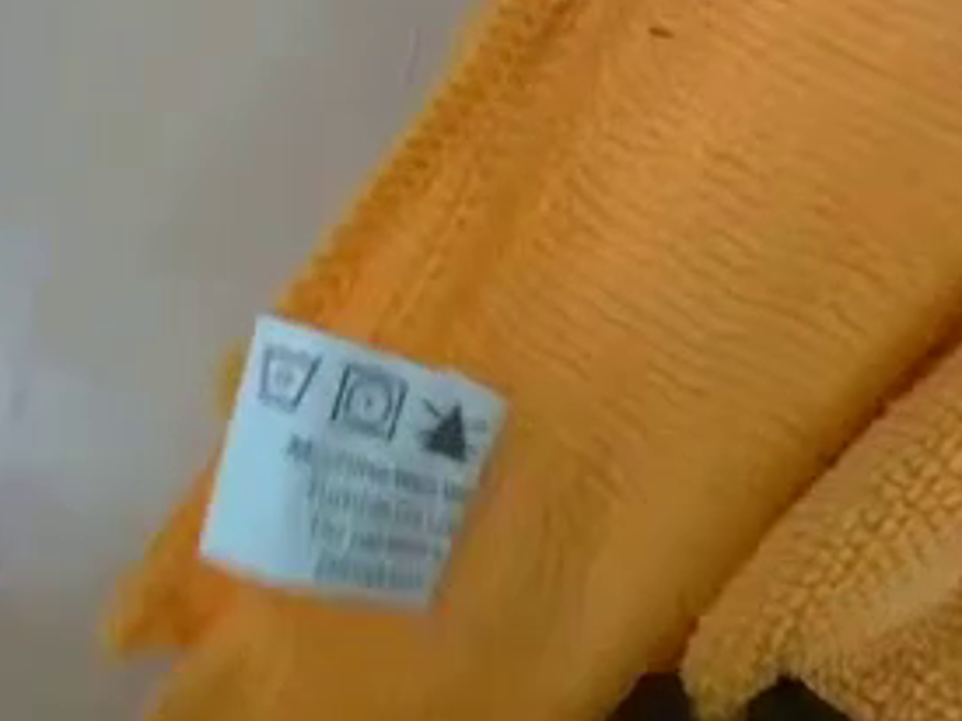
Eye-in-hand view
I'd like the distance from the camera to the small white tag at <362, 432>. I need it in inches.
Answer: 4.4 inches
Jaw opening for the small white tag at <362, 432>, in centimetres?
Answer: 2.5 centimetres
